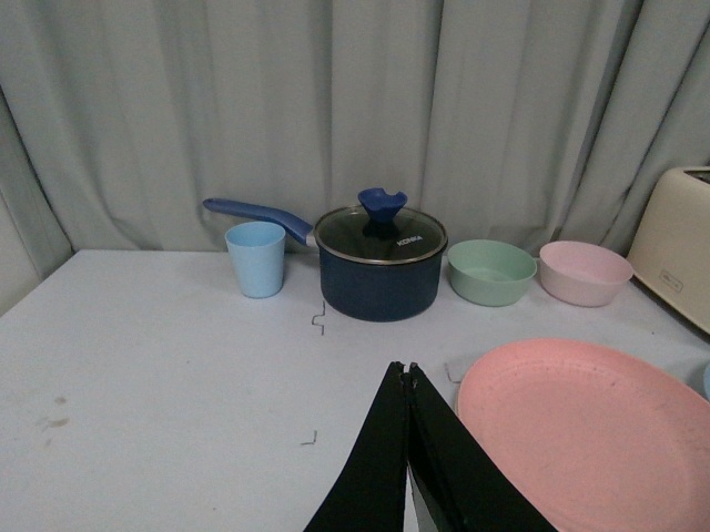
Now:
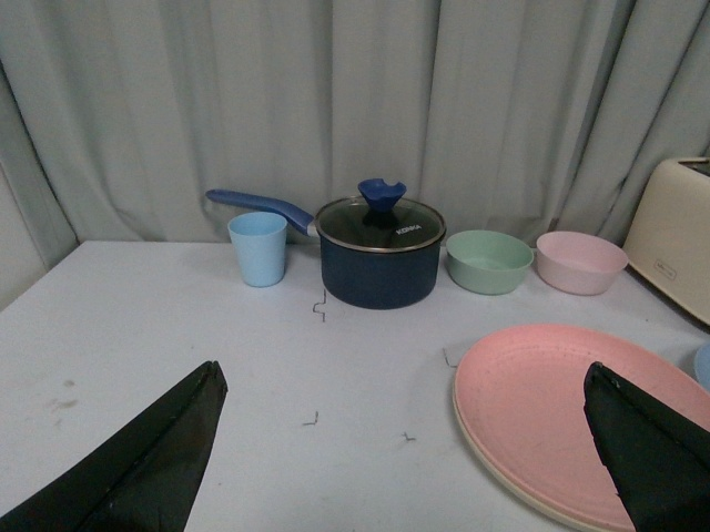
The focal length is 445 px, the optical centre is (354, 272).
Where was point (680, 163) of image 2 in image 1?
[686, 172]
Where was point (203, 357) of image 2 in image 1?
[199, 372]
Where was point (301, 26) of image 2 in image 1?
[300, 33]
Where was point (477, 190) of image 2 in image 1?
[479, 199]
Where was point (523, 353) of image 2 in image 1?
[527, 368]
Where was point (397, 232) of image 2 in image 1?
[398, 243]
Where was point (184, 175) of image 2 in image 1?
[181, 184]
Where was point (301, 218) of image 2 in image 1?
[299, 228]
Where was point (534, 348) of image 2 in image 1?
[538, 363]
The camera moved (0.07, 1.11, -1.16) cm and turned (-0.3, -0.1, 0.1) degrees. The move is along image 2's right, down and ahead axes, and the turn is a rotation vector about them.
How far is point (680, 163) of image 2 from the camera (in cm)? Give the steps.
Same point in image 1: (686, 172)
Lens distortion: small
Without the rotation = (686, 172) rotated by (0.3, 0.1, -0.1) degrees = (687, 169)
Disparity in x = 687 - 680 = 7 px, too small to triangulate
Estimated depth ≈ 58.0 cm
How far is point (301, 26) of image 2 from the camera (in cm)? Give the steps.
Same point in image 1: (300, 33)
Lens distortion: small
Without the rotation = (300, 33) rotated by (0.3, 0.1, -0.1) degrees = (300, 30)
Disparity in y = 30 - 26 = 4 px, too small to triangulate
Estimated depth ≈ 51.6 cm
